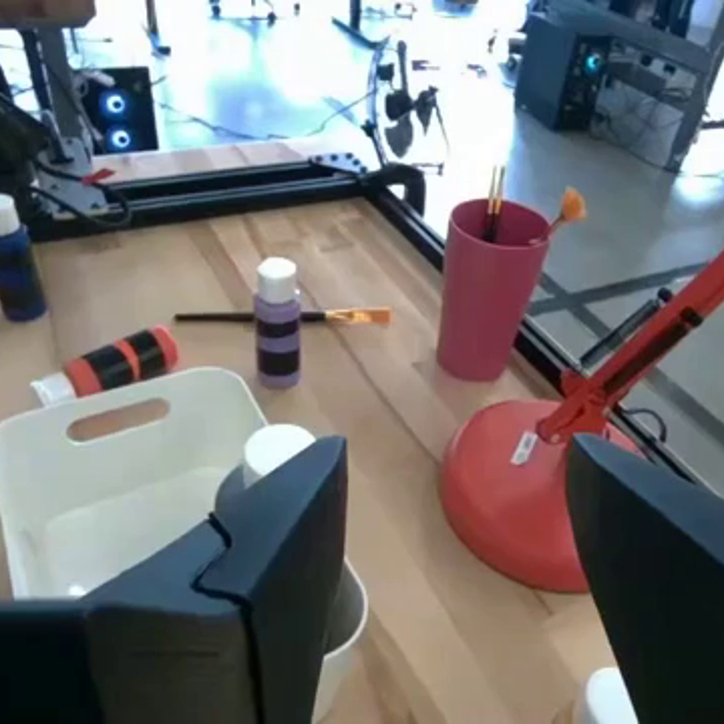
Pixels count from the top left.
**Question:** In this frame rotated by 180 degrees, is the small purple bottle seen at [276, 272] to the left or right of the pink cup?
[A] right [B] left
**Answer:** [A]

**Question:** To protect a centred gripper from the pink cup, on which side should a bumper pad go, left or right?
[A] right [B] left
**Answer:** [A]

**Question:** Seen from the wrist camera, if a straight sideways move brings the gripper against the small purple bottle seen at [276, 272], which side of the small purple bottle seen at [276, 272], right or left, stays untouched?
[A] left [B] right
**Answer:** [A]

